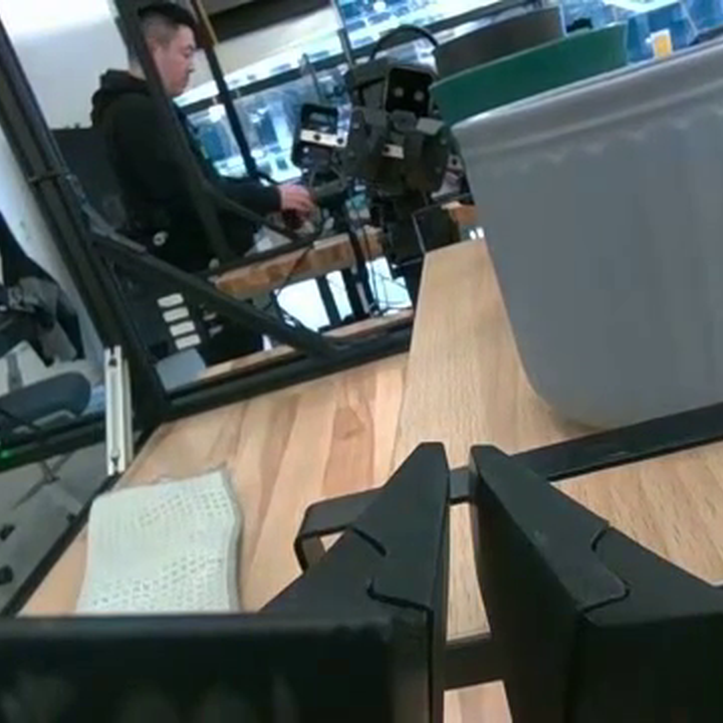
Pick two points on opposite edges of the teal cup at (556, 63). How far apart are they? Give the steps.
Actual size ≈ 8.3 cm
Edges: (438, 104), (626, 40)
Size in the image = √((626 − 438)² + (104 − 40)²) = 199 px
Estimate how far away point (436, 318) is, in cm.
34.0
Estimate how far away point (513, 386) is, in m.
0.232
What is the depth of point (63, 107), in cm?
381.1
